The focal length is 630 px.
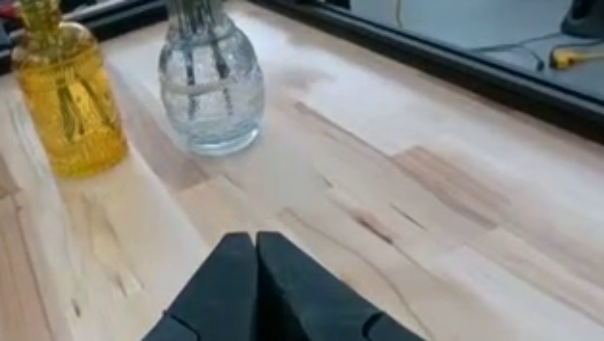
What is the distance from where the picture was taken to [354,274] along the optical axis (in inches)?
12.75

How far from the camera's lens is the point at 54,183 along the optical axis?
0.441 metres

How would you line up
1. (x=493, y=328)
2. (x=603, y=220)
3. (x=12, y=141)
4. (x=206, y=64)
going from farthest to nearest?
(x=12, y=141), (x=206, y=64), (x=603, y=220), (x=493, y=328)

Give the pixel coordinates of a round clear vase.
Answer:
(210,87)

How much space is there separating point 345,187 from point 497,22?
2756 millimetres

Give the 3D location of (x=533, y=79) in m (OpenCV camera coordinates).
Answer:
(0.150, -0.060, 0.440)

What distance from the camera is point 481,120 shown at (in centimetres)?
43.8

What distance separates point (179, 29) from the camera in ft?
1.327

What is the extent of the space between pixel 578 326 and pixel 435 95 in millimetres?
229

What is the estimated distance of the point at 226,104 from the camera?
420 mm

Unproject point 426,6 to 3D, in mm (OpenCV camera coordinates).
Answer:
(603, -820, 3233)

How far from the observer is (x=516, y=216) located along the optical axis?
0.348m

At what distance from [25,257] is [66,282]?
0.149ft

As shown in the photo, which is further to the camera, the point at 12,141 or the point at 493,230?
the point at 12,141

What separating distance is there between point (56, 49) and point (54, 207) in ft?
0.361

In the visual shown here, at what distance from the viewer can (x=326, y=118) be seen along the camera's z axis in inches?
18.55

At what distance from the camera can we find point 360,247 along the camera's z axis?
34.1 cm

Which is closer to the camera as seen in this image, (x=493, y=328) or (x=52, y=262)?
(x=493, y=328)
